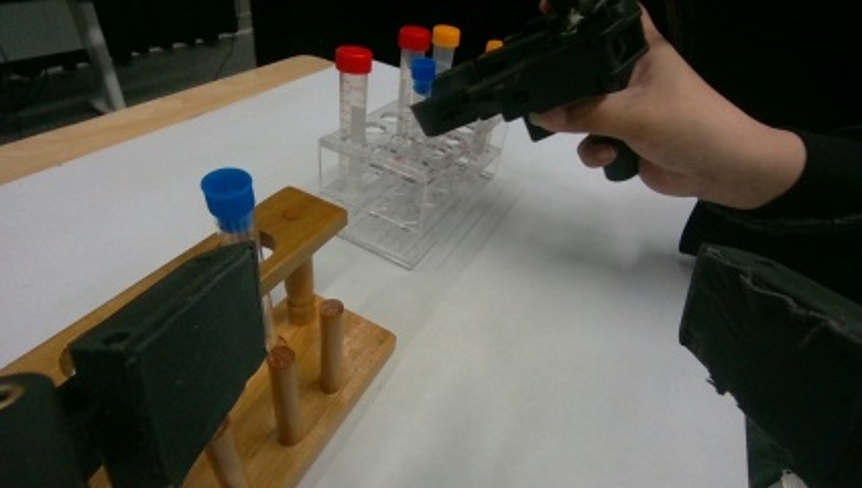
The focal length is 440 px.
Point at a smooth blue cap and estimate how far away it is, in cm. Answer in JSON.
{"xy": [226, 184], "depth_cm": 14.9}
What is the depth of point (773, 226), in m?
0.276
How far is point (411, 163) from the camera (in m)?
0.278
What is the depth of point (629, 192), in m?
0.429
